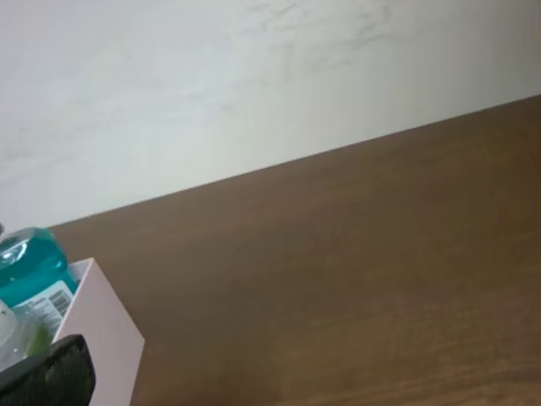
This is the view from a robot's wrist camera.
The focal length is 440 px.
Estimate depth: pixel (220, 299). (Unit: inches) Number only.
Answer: 16.0
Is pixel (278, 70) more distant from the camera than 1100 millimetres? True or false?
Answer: False.
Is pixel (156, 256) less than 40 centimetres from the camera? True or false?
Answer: False.
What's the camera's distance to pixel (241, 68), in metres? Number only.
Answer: 0.571
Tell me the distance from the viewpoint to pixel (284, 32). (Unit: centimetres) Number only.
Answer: 54.8
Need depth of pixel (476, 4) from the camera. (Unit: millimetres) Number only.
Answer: 527
